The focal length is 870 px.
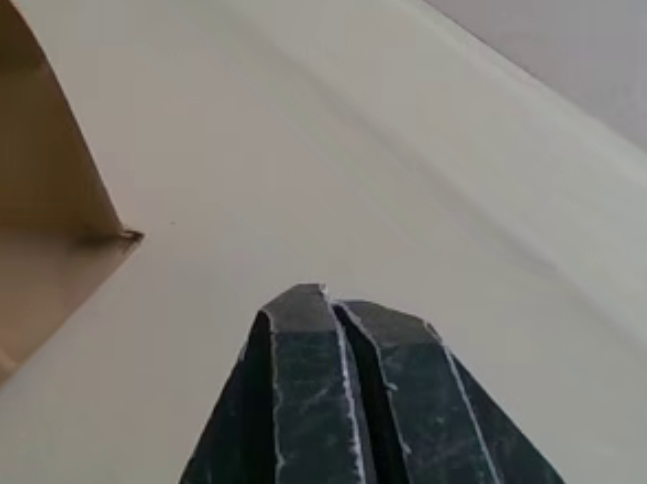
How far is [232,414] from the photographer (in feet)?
0.239

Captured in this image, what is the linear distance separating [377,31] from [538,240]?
9.4cm

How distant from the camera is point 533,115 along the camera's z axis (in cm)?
28.0

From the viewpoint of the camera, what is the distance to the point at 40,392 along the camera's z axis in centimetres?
21.3

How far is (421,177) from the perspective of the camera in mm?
262

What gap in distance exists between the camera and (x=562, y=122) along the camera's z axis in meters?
0.279

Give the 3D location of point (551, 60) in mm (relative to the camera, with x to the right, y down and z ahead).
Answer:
(76, -61, 294)

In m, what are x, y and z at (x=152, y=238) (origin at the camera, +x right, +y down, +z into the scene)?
(-0.048, -0.001, 0.241)

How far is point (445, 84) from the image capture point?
11.20 inches

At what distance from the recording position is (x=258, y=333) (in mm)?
79

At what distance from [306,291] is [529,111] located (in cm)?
21.0

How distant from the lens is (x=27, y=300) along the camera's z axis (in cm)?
22.5

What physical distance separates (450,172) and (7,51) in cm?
13.9

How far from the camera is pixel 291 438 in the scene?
6.7cm

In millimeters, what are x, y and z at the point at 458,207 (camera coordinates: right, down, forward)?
(39, -10, 257)
